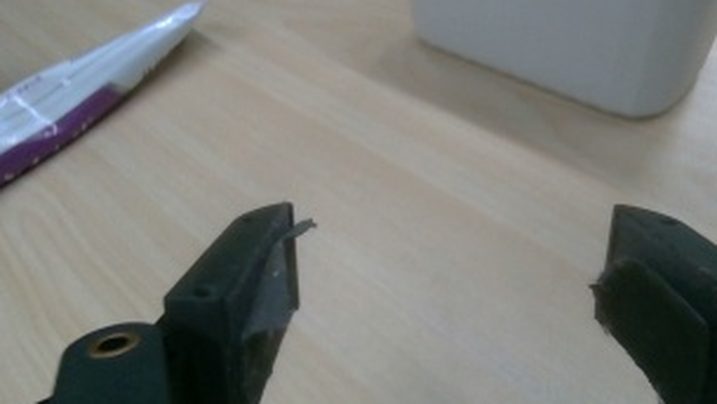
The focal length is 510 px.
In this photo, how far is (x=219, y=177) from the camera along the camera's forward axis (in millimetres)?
244

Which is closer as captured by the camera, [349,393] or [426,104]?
[349,393]

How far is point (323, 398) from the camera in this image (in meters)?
0.17

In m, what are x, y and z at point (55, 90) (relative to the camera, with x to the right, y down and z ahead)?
(-0.154, -0.057, 0.275)

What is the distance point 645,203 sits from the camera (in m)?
0.19

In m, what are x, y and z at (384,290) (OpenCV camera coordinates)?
(0.010, 0.033, 0.189)

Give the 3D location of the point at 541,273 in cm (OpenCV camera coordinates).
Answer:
(6.6, 2.6, 18.0)

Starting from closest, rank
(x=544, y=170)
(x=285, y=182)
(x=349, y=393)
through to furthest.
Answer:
(x=349, y=393)
(x=544, y=170)
(x=285, y=182)

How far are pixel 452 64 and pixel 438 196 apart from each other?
8.8 centimetres

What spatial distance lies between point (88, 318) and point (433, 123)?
0.17m

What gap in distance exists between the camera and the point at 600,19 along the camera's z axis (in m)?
0.19

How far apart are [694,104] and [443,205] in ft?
0.41

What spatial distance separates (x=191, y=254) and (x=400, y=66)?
0.14 metres

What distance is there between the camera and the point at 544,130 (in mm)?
223

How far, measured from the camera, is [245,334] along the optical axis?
0.243 ft

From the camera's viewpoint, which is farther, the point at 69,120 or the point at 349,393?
the point at 69,120

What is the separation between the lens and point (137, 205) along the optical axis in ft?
0.80

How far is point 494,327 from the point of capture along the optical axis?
171 millimetres

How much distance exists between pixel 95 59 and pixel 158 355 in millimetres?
263

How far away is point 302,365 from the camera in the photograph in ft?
0.58

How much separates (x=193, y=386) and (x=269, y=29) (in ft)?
0.92

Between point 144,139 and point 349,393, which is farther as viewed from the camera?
point 144,139

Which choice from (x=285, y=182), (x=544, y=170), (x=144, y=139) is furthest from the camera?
(x=144, y=139)
